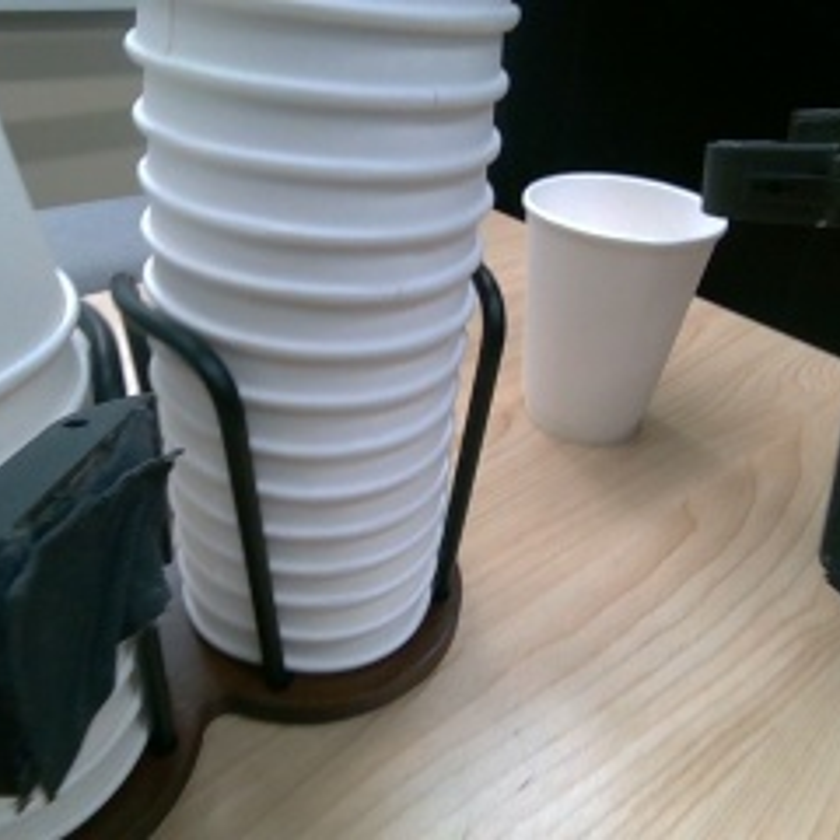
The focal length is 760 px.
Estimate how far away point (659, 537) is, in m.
0.32
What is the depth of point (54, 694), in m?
0.07
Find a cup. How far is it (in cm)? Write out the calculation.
Pixel: (617, 211)
Opposite edges: (626, 176), (626, 439)
Size in pixels = 439 - 176 = 263 px
Real size: about 12.7 cm
Depth = focal length * real size / size in pixels = 760 * 12.7 / 263 = 36.7 cm
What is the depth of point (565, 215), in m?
0.37
